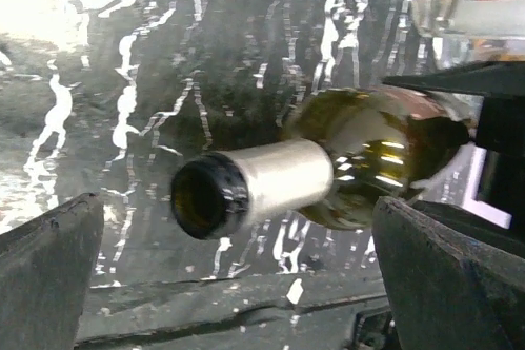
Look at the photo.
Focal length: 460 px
[request] From where this photo was taken, how far away is the greenish wine bottle located at (370, 142) (cm)? Digits only.
[reply] 20.8
[request] Looking at the image, how far left or right of the fingertips is the greenish wine bottle located at (370, 142) (cm)?
[reply] 6.1 right
